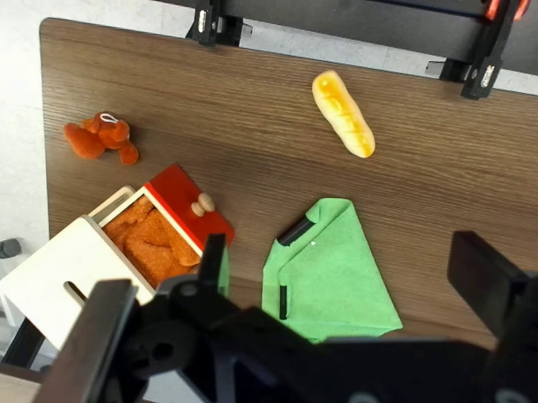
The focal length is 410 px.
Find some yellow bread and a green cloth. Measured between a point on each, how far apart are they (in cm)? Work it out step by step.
Yellow bread: pixel (339, 109), depth ≈ 41.0 cm
Green cloth: pixel (339, 305), depth ≈ 51.5 cm
Offset in the image plane ≈ 22.3 cm
Depth offset = 51.5 - 41.0 = 10.5 cm
Total distance = √(offset in the image plane² + depth offset²) = √(22.3² + 10.5²) = 24.6 cm
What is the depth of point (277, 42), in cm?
92.9
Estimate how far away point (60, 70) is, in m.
0.480
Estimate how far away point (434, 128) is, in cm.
42.9
